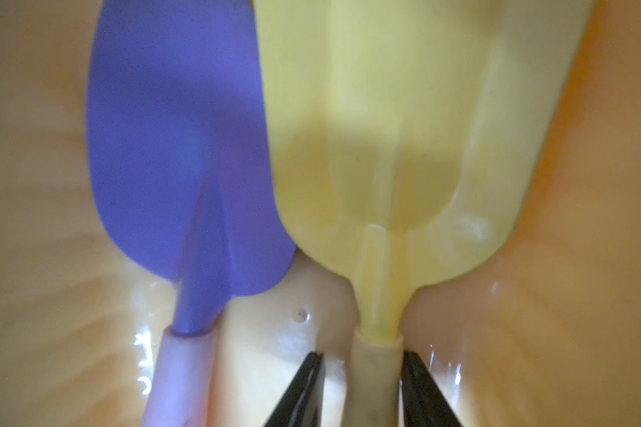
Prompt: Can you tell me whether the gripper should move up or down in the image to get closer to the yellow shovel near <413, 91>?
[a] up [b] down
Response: a

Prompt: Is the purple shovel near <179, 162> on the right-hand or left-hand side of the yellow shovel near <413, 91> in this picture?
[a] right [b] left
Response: b

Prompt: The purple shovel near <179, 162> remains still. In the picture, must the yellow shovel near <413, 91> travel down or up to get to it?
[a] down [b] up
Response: a

